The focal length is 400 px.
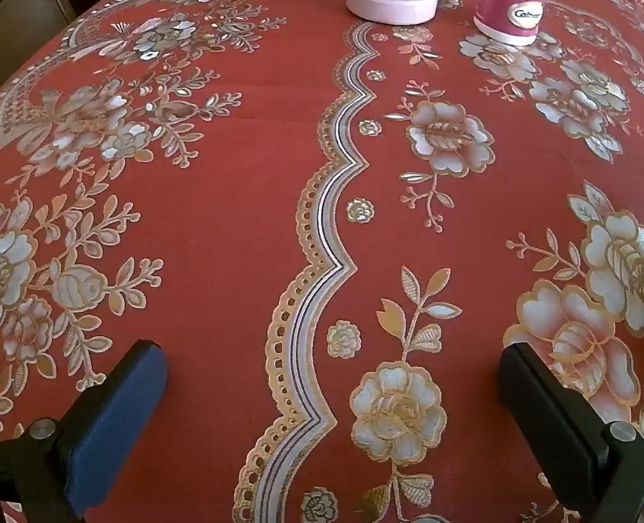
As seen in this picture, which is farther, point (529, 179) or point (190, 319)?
point (529, 179)

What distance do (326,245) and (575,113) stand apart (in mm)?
142

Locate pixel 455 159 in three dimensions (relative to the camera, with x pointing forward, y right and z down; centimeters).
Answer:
(13.2, 4.8, -3.6)

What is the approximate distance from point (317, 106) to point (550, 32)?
0.657 ft

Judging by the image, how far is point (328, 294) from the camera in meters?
0.105

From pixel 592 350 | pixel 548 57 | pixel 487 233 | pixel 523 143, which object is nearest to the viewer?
pixel 592 350

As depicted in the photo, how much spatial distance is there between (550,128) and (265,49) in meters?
0.143

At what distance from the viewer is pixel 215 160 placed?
0.437 ft

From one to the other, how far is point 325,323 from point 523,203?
0.258 ft

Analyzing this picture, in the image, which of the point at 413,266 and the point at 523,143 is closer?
the point at 413,266

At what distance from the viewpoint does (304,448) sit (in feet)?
0.278

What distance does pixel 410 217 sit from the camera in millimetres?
118

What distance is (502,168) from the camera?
130 millimetres

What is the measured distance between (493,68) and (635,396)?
6.52 inches

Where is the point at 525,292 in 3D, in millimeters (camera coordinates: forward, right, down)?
(103, 58, 9)

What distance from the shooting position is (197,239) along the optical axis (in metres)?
0.115

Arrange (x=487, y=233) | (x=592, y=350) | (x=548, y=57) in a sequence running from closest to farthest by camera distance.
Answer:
(x=592, y=350)
(x=487, y=233)
(x=548, y=57)

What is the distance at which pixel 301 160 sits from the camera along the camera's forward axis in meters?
0.132

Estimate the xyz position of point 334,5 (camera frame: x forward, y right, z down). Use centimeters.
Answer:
(21.7, 0.7, -16.5)

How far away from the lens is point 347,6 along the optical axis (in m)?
0.215

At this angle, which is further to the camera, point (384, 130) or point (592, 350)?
point (384, 130)

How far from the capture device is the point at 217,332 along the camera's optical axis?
100 millimetres

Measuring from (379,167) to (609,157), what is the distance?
0.107m
